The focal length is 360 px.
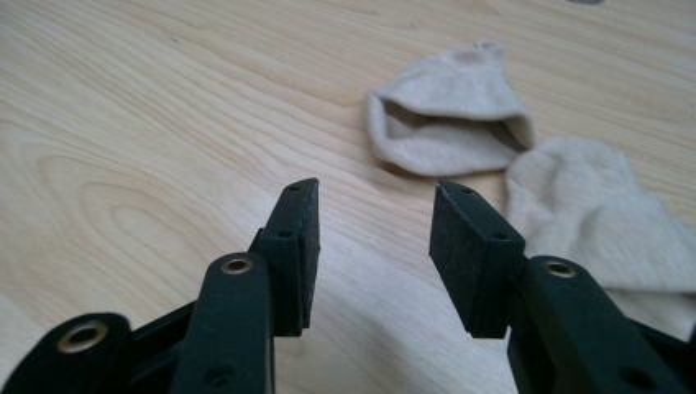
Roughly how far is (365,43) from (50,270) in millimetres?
214

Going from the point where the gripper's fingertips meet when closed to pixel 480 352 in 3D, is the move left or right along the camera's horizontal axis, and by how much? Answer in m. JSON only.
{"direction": "right", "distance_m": 0.039}

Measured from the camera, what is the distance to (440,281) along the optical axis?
0.143 meters

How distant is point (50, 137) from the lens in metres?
0.177

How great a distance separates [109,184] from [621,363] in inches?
7.36

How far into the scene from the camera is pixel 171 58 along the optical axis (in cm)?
22.2

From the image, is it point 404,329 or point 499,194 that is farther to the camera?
point 499,194

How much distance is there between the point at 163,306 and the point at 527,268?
0.403ft

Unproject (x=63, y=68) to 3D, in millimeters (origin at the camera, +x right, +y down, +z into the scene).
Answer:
(-168, -76, 210)

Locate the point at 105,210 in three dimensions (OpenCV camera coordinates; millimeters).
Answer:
(-104, 6, 153)

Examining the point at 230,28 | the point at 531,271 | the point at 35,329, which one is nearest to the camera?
the point at 531,271

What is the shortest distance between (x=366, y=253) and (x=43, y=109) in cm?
18.8

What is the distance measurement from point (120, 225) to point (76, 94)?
100 mm

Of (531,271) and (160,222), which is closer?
(531,271)

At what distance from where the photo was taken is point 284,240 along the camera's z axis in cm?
7.3

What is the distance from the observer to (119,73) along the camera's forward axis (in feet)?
0.689

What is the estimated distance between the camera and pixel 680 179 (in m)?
0.186

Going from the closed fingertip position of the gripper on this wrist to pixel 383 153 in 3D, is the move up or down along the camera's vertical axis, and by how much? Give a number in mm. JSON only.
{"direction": "up", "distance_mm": 26}

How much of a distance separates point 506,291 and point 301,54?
20.3 cm

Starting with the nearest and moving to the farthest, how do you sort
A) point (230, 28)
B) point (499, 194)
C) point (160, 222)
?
1. point (160, 222)
2. point (499, 194)
3. point (230, 28)

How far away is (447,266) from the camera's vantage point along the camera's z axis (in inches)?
3.65

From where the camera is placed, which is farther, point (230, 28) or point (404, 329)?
point (230, 28)

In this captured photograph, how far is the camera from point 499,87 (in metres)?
0.179

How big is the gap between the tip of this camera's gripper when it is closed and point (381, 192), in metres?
0.057

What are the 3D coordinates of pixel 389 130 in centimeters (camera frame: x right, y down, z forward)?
(2.0, -3.2, 17.2)

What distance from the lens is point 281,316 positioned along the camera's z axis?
3.04 inches

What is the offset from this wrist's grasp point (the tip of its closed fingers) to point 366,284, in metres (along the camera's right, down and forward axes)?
(-0.001, 0.028, 0.029)
